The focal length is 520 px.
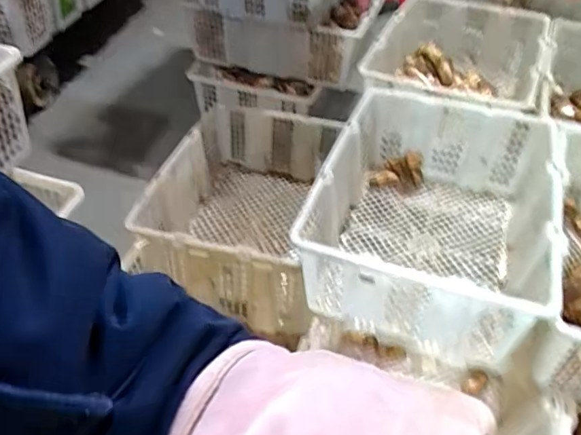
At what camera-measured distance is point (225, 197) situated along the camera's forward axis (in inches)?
49.66

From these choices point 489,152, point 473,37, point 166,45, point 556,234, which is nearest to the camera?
point 556,234

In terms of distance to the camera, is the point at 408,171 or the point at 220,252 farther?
the point at 408,171

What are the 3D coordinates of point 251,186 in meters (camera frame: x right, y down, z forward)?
(-0.097, -0.078, 1.302)

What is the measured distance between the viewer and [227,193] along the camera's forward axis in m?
1.262

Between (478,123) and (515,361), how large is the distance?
458 mm

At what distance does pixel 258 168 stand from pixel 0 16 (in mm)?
714

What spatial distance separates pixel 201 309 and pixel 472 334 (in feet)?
1.813

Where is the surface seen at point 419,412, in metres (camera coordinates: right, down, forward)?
(0.054, 0.082, 0.219)

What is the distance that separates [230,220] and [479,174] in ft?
1.810

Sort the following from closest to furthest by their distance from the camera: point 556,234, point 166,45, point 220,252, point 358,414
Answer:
point 358,414, point 556,234, point 220,252, point 166,45

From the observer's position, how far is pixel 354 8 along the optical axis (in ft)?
4.433

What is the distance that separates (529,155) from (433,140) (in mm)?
193

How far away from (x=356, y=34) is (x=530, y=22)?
44.6cm

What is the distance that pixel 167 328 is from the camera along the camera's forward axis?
0.272m

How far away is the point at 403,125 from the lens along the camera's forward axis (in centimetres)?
107.5

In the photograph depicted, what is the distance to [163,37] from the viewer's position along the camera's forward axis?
66.99 inches

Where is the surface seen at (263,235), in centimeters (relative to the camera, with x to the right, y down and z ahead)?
(-6.2, 4.1, 117.6)

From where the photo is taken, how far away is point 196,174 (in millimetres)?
1283

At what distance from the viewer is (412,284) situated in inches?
26.88

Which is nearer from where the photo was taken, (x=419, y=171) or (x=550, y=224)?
(x=550, y=224)

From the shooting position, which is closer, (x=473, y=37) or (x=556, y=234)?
(x=556, y=234)

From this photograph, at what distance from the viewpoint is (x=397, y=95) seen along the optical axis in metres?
1.030
